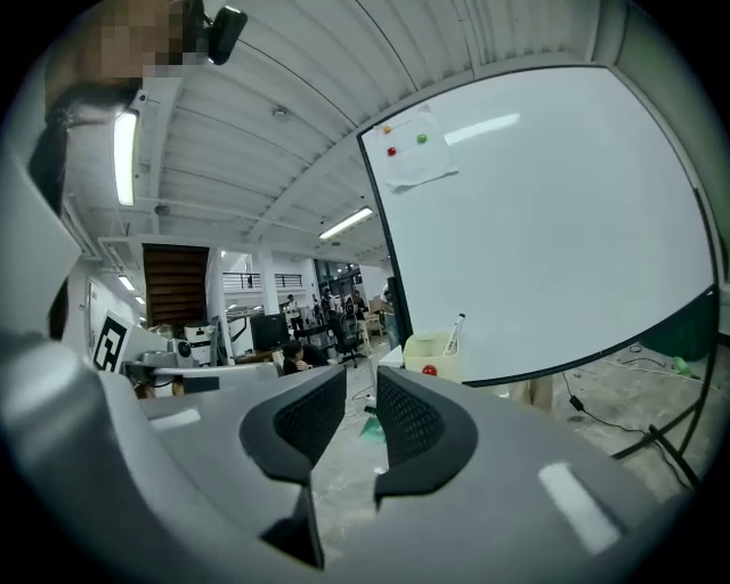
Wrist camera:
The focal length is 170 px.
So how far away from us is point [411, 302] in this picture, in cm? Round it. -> approximately 45cm
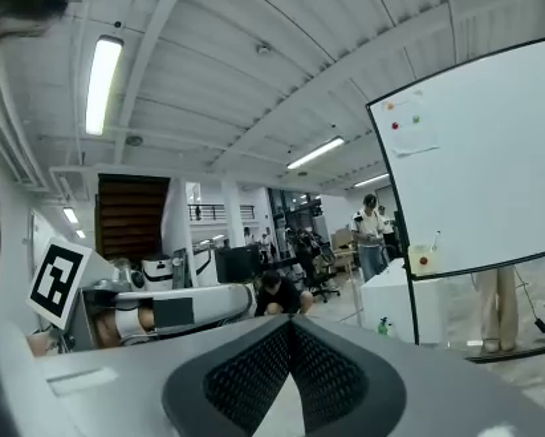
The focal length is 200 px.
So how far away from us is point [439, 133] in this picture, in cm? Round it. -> approximately 63cm
